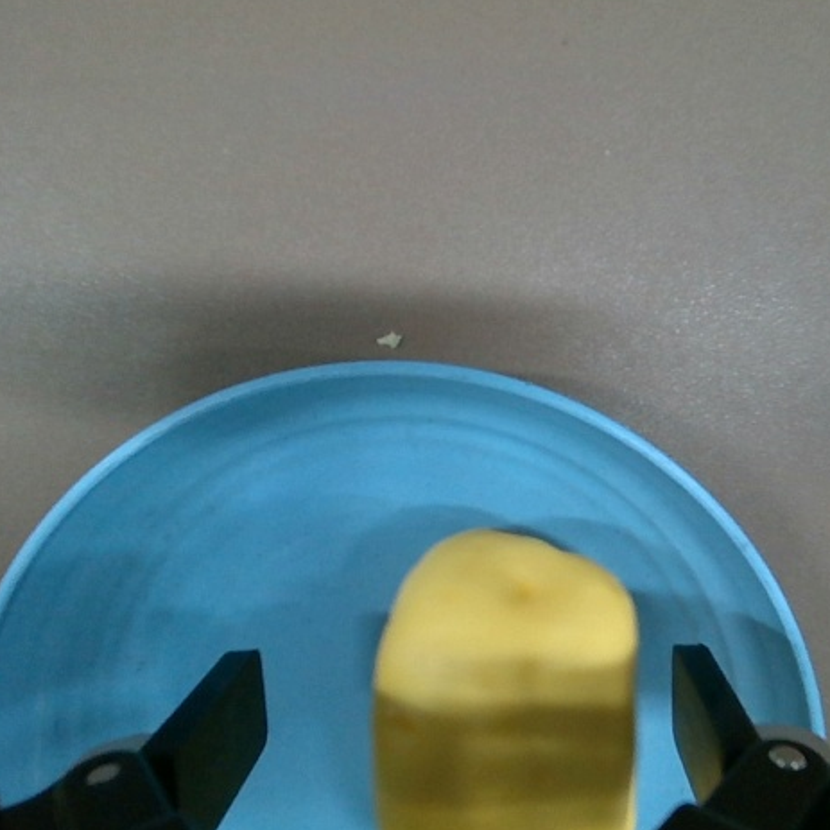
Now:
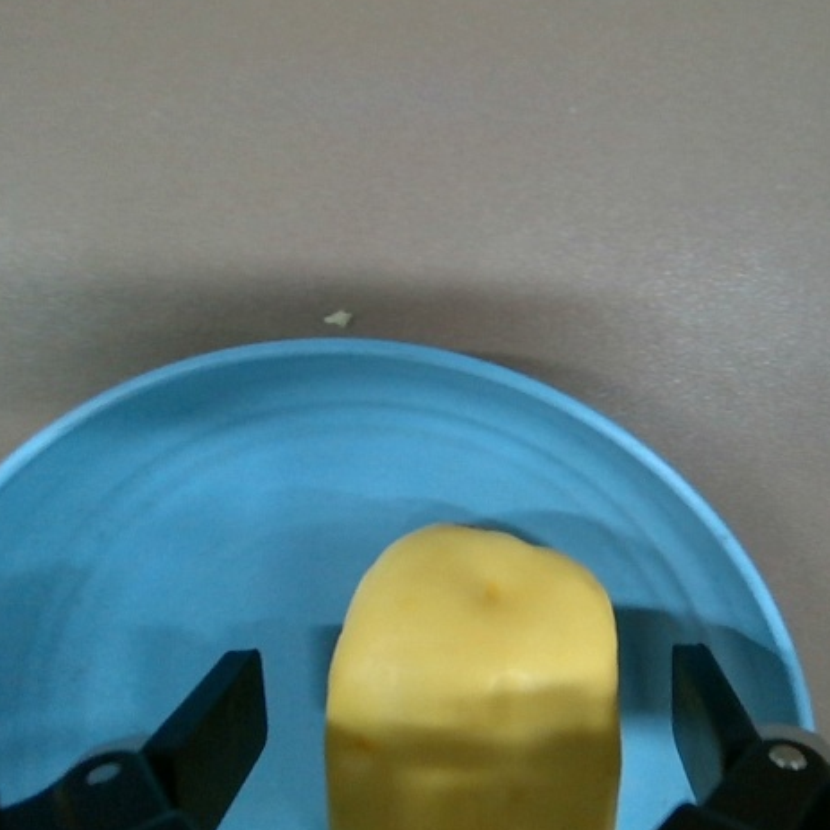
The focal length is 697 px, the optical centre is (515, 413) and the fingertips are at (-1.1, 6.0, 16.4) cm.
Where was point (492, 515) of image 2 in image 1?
[526, 522]
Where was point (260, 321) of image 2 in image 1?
[317, 341]
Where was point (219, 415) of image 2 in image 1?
[278, 428]
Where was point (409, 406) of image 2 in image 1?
[454, 422]
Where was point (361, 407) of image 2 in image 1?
[409, 423]
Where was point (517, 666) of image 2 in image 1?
[542, 657]
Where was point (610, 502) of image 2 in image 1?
[637, 512]
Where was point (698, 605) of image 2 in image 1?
[715, 604]
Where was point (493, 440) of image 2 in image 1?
[531, 453]
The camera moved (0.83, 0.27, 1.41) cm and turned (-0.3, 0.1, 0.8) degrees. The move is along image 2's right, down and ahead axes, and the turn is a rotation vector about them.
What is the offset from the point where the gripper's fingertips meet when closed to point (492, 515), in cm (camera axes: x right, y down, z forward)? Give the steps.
Match in image 1: (526, 522)
Lens distortion: small
Without the rotation = (526, 522) rotated by (0.3, -0.1, -0.8) degrees = (526, 518)
Disparity in x = 526 − 492 = 34 px
Pixels from centre = 526 − 515 = 11 px
Depth = (focal length × move right − pixels from centre × move ahead) / disparity = (697 × 0.83 − 11 × 1.41) / 34 = (578.51 − 15.51) / 34 = 563 / 34 = 16.6 cm
Right of the camera = (x − centre x) × depth / focal length = (492 − 515) × 16.6 / 697 = -0.5 cm
Down from the camera = (y − centre y) × depth / focal length = (515 − 413) × 16.6 / 697 = 2.4 cm
From the fingertips = (right, down, depth) − fingertips = (-0.5, 2.4, 16.6) − (-1.1, 6.0, 16.4) = (0.6, -3.6, 0.2) cm
Between the fingers? no
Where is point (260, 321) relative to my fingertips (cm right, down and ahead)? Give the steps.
Match in image 1: (317, 341)
Lens distortion: small
Without the rotation = (317, 341) rotated by (0.3, -0.1, -0.8) degrees = (315, 340)
Disparity in x = 315 − 260 = 55 px
Pixels from centre = 315 − 515 = -200 px
Depth = (focal length × move right − pixels from centre × move ahead) / disparity = (697 × 0.83 − (-200) × 1.41) / 55 = (578.51 − (-282)) / 55 = 860.51 / 55 = 15.6 cm
Right of the camera = (x − centre x) × depth / focal length = (260 − 515) × 15.6 / 697 = -5.7 cm
Down from the camera = (y − centre y) × depth / focal length = (321 − 413) × 15.6 / 697 = -2.1 cm
From the fingertips = (right, down, depth) − fingertips = (-5.7, -2.1, 15.6) − (-1.1, 6.0, 16.4) = (-4.6, -8.1, -0.8) cm
Between the fingers? no
